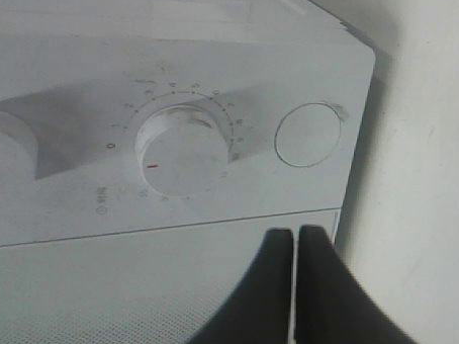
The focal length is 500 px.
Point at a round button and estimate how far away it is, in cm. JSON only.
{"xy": [308, 135], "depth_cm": 24.8}
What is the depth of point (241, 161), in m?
0.241
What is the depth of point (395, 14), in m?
0.257
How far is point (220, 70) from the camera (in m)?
0.217
